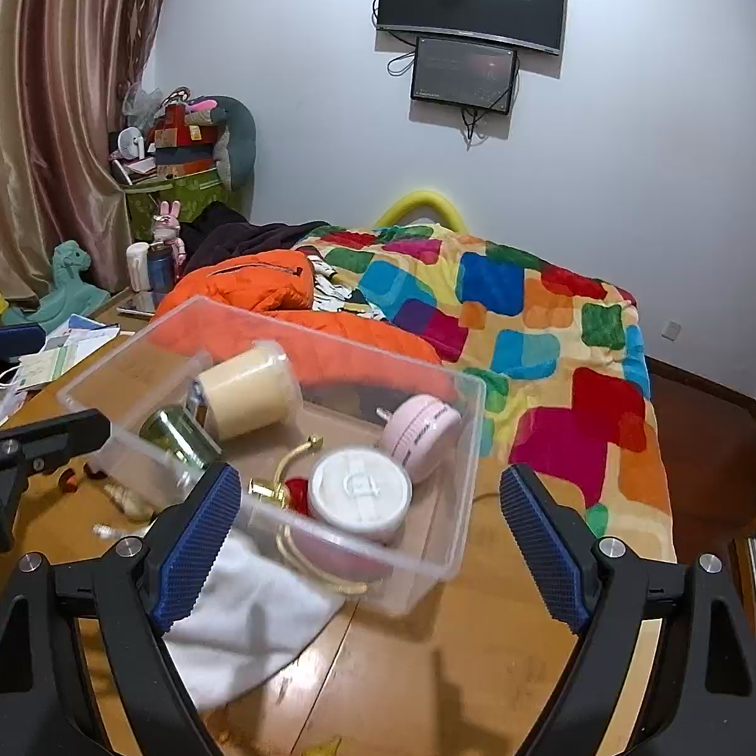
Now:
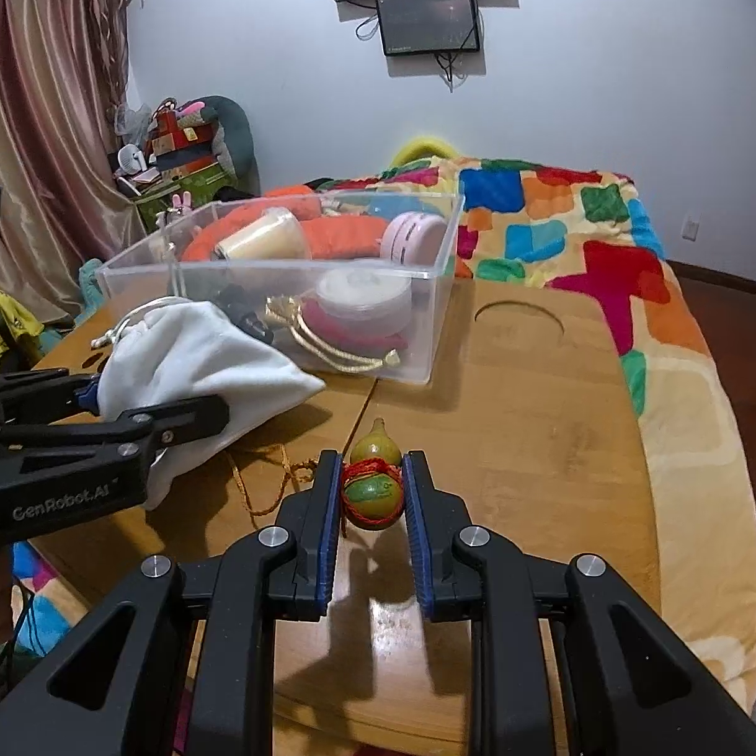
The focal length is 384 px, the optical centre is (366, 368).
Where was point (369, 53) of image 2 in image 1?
[395, 90]
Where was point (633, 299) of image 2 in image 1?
[610, 446]
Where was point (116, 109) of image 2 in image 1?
[129, 87]
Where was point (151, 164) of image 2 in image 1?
[150, 153]
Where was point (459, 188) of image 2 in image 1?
[459, 274]
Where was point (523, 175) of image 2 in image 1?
[527, 274]
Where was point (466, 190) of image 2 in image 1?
[465, 279]
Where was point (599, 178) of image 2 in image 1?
[603, 294]
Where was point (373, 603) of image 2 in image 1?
out of view
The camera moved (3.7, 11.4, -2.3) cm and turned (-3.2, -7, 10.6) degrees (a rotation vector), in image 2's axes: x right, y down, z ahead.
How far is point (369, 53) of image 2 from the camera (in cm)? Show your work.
In image 1: (395, 90)
Lens distortion: too large to triangulate
Depth ≈ 122.9 cm
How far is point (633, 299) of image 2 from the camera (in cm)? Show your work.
In image 1: (610, 446)
Lens distortion: too large to triangulate
Depth ≈ 44.0 cm
